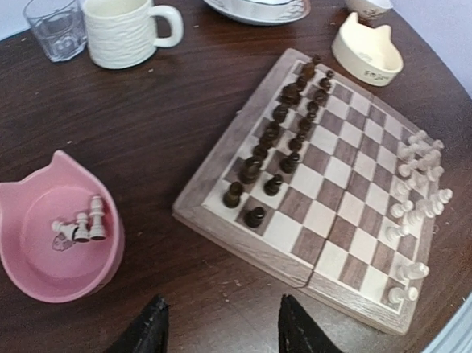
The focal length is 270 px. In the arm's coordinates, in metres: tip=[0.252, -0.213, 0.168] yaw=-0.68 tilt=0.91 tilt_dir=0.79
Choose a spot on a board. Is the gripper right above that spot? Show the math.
Board: pixel (320, 240)
Spot straight below the gripper: (201, 301)
Offset right in the picture ~ 0.112 m
Offset up in the picture ~ 0.055 m
Picture right, in the arm's axes = (cos(yaw), sin(yaw)) = (cos(-0.68), sin(-0.68)) = (0.778, -0.629)
Picture up, in the arm's axes = (-sin(yaw), cos(yaw)) = (0.629, 0.778)
Move = offset right * picture right + offset up * picture up = 0.112 * (0.778, -0.629) + 0.055 * (0.629, 0.778) = (0.122, -0.028) m
New position = tip + move = (0.252, -0.213) + (0.122, -0.028) = (0.374, -0.241) m
Length of the move = sqrt(0.122**2 + (-0.028)**2) = 0.125 m
Lined up (within 0.02 m)? 0.125 >= 0.02, so no
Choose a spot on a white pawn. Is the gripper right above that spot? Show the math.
White pawn: pixel (97, 232)
Spot straight below the gripper: (201, 301)
Offset right in the picture ~ -0.099 m
Offset up in the picture ~ 0.054 m
Picture right, in the arm's axes = (cos(yaw), sin(yaw)) = (cos(-0.68), sin(-0.68)) = (0.778, -0.629)
Picture up, in the arm's axes = (-sin(yaw), cos(yaw)) = (0.629, 0.778)
Move = offset right * picture right + offset up * picture up = -0.099 * (0.778, -0.629) + 0.054 * (0.629, 0.778) = (-0.043, 0.104) m
New position = tip + move = (0.252, -0.213) + (-0.043, 0.104) = (0.209, -0.109) m
Length of the move = sqrt((-0.043)**2 + 0.104**2) = 0.113 m
Lined up (within 0.02 m)? 0.113 >= 0.02, so no
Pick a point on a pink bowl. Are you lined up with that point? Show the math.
Pink bowl: pixel (54, 268)
Spot straight below the gripper: (201, 301)
Offset right in the picture ~ -0.145 m
Offset up in the picture ~ 0.015 m
Picture right, in the arm's axes = (cos(yaw), sin(yaw)) = (cos(-0.68), sin(-0.68)) = (0.778, -0.629)
Picture up, in the arm's axes = (-sin(yaw), cos(yaw)) = (0.629, 0.778)
Move = offset right * picture right + offset up * picture up = -0.145 * (0.778, -0.629) + 0.015 * (0.629, 0.778) = (-0.103, 0.103) m
New position = tip + move = (0.252, -0.213) + (-0.103, 0.103) = (0.149, -0.110) m
Length of the move = sqrt((-0.103)**2 + 0.103**2) = 0.146 m
Lined up (within 0.02 m)? 0.146 >= 0.02, so no
